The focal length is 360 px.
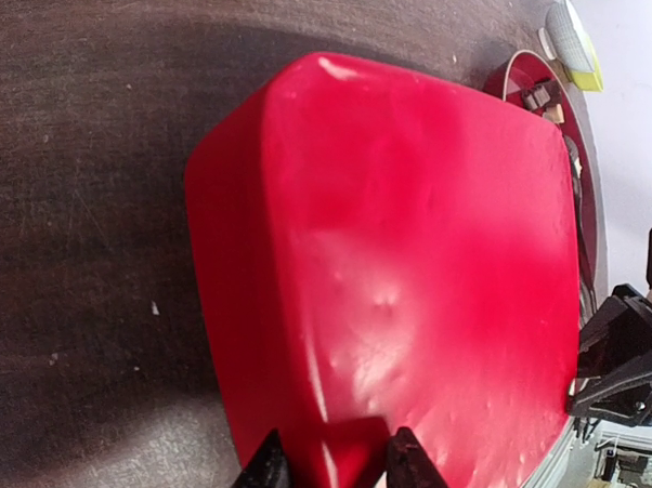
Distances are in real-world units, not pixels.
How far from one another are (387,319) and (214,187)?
0.185 feet

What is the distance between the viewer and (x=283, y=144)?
7.6cm

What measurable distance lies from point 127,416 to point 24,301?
0.168ft

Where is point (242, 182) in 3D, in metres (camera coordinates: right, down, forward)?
(-0.019, -0.014, 0.082)

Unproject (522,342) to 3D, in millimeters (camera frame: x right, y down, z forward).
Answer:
(82, 40, 133)

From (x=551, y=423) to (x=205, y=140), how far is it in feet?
0.689

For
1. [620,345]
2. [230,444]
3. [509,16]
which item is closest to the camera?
[230,444]

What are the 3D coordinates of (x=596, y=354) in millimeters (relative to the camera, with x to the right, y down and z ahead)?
(197, 79, 207)

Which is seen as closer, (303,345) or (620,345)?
(303,345)

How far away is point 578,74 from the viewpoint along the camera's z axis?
431 mm

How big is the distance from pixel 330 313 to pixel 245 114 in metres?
0.050

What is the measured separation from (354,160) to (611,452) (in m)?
1.250

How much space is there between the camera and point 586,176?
1.267ft

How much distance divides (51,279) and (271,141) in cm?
8.3

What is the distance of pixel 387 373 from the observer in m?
0.086

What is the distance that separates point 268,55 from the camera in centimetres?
14.3

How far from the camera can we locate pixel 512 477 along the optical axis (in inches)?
5.10

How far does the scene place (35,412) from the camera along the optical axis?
83mm

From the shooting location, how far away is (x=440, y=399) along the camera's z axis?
0.099 meters

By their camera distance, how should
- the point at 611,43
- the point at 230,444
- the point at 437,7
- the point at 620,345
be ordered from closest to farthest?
the point at 230,444 < the point at 620,345 < the point at 437,7 < the point at 611,43

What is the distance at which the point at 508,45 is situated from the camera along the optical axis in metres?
0.310

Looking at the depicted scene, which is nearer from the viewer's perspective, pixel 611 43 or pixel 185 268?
pixel 185 268

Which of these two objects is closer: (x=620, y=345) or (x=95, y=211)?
(x=95, y=211)
